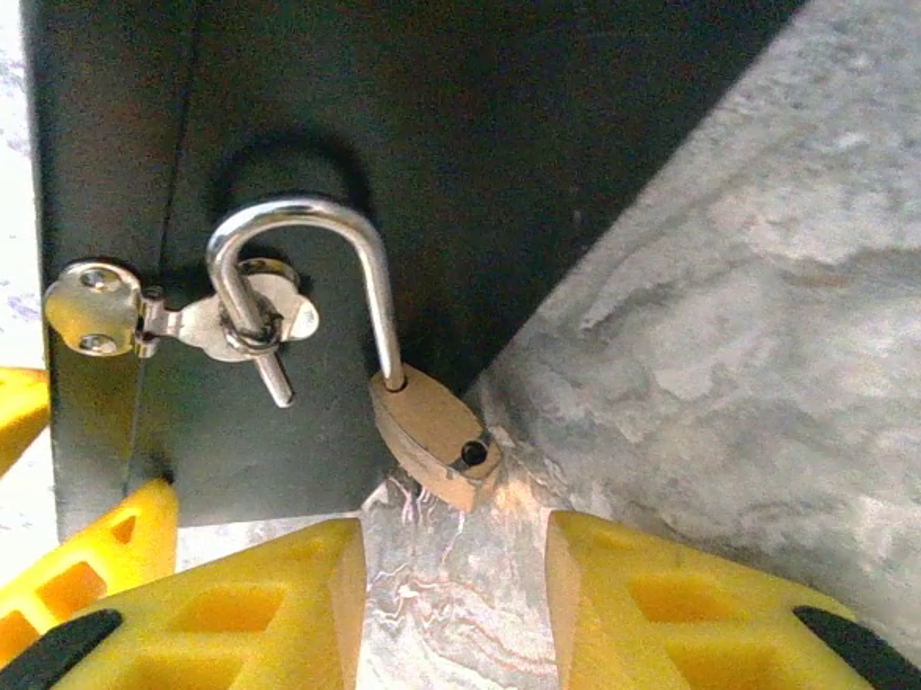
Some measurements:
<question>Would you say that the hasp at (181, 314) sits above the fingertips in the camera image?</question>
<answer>Yep.</answer>
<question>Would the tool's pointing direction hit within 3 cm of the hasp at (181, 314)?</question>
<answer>Nope.</answer>
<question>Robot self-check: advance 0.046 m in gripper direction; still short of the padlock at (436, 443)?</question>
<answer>Nope.</answer>
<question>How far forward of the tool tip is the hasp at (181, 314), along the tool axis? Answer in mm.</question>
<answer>About 15 mm.</answer>
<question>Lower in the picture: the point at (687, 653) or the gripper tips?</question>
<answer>The point at (687, 653).</answer>
